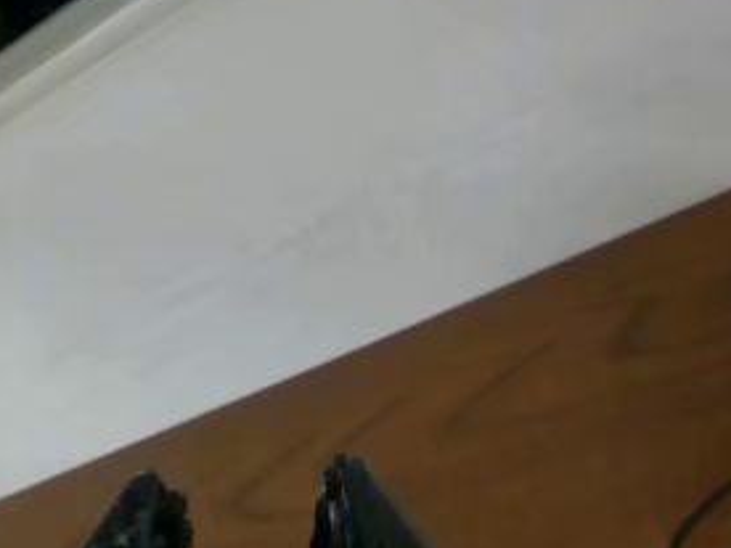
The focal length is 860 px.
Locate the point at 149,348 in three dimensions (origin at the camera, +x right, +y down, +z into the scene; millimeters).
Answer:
(-186, 64, 725)

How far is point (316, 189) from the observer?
630 mm

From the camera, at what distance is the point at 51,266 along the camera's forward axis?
643 mm

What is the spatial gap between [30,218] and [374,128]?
0.261 meters

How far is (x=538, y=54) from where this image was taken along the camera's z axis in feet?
1.907

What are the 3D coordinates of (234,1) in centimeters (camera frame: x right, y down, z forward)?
(-8.2, -16.9, 52.0)

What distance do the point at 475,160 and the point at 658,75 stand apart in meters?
0.130

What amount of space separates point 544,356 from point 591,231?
106mm

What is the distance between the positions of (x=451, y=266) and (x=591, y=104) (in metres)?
0.165

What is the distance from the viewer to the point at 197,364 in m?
0.747

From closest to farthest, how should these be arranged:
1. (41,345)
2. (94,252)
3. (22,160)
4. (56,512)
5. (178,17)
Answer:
1. (178,17)
2. (22,160)
3. (94,252)
4. (41,345)
5. (56,512)

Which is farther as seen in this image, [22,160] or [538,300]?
[538,300]

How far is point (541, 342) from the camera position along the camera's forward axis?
2.233ft

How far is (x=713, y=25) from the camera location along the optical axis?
586 mm

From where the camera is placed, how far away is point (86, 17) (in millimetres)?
529

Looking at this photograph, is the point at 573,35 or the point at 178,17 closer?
the point at 178,17

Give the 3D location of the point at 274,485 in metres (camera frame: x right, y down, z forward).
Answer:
(-0.078, 0.174, 0.715)

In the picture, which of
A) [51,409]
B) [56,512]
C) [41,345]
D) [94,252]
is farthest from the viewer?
[56,512]

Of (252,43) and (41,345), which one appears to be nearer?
(252,43)

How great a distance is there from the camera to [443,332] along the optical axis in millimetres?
728

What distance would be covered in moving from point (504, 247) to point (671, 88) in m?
0.165

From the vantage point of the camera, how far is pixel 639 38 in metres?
0.585

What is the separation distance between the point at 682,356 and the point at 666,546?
0.131 meters
